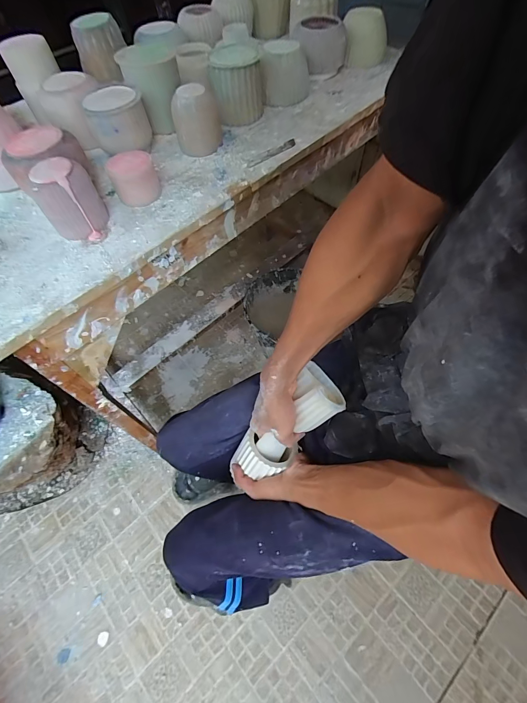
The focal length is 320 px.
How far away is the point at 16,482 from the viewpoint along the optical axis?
72.5 centimetres

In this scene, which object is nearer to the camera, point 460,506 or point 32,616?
point 460,506

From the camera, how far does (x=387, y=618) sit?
79.8 centimetres

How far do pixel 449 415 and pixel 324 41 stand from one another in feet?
2.334

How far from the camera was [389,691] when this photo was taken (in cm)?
73.1

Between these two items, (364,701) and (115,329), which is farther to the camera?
(364,701)

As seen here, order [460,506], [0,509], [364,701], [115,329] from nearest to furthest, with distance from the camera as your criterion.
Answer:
[460,506] → [115,329] → [364,701] → [0,509]

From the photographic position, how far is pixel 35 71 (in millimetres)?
547

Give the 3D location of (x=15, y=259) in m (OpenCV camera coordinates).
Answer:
(-0.342, -0.126, 0.437)

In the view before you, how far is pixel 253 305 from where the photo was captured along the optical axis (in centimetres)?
108.1

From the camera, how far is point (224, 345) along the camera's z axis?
1.217 metres

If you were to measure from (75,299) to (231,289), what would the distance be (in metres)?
0.802

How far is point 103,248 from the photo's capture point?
0.441m

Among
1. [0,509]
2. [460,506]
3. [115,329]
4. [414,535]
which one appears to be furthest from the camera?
[0,509]

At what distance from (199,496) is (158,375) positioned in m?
0.458

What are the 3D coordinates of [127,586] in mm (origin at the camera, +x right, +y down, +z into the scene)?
(-368, 635, 857)

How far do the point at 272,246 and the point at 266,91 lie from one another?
950 mm

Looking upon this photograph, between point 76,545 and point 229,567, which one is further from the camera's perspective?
point 76,545

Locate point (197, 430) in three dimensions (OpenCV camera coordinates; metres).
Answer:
(-0.108, 0.128, 0.517)

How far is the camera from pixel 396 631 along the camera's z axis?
0.782 meters

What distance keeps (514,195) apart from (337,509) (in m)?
0.340

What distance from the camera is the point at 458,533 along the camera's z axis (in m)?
0.254

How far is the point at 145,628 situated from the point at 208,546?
602 mm
